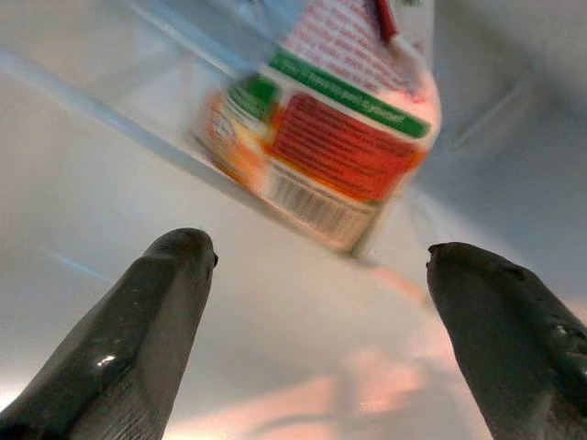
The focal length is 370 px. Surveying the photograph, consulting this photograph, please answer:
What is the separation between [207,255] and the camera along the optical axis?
0.322 ft

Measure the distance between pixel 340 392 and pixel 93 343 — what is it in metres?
0.221

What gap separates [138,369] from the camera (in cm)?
5.7

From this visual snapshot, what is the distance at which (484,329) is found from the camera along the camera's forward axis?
0.251ft

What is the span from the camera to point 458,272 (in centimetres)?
8.7

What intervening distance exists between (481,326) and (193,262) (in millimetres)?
64

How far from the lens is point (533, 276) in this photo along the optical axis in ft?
0.248

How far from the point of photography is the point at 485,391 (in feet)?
0.250

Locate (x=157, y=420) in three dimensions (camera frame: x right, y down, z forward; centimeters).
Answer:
(-2.6, 3.8, 6.9)

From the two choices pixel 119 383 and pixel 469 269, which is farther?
pixel 469 269

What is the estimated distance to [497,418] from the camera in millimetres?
72

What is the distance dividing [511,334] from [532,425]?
1.5 centimetres

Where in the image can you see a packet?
[330, 137]

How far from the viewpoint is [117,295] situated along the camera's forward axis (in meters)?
0.066

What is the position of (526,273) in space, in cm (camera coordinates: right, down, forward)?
(4.7, 1.2, 7.6)

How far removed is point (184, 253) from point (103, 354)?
29 mm

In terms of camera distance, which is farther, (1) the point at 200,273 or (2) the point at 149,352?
(1) the point at 200,273

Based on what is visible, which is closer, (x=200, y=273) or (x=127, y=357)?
(x=127, y=357)
